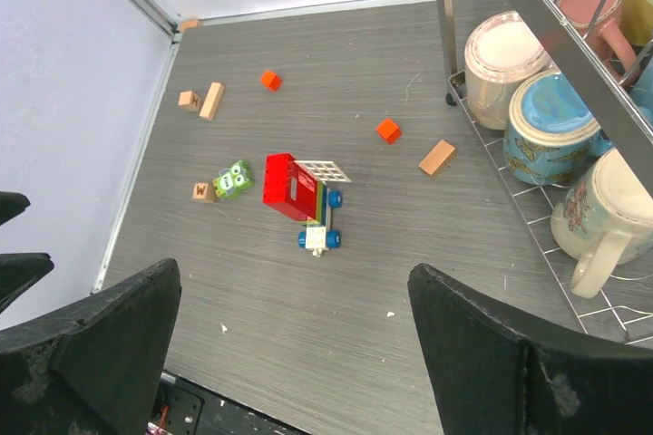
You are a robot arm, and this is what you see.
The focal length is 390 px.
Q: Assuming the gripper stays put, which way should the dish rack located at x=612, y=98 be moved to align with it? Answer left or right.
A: Left
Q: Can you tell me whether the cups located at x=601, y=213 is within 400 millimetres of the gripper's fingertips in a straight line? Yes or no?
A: Yes
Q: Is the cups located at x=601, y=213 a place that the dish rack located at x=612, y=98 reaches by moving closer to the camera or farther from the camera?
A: Farther
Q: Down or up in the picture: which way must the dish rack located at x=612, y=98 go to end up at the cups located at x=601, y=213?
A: Down
